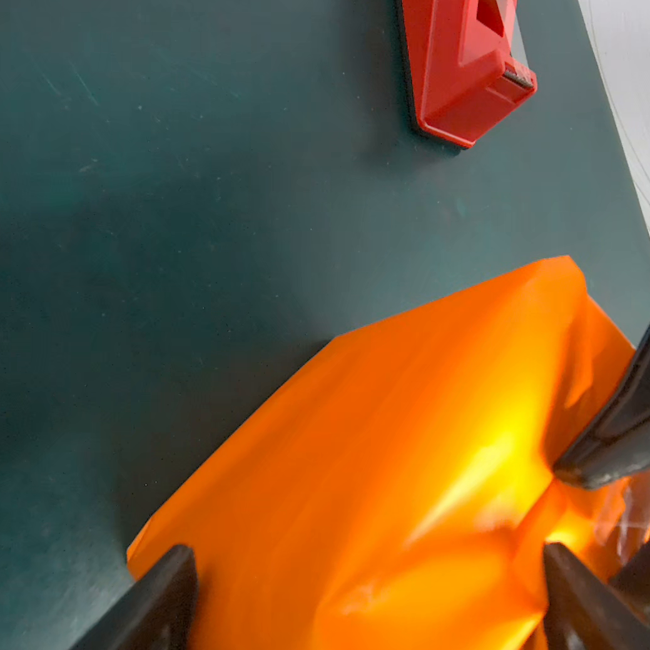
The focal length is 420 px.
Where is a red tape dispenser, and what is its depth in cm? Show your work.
Location: (465, 57)
Edge pixels: (408, 63), (511, 49)
Span in pixels = √((511 - 408)² + (63 - 49)²) = 104 px
Physical span ≈ 6.6 cm
Distance from the camera = focal length · physical span / span in pixels = 420 · 6.6 / 104 = 26.7 cm
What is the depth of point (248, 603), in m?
0.087
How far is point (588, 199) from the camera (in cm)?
45.7
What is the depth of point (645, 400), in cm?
11.4
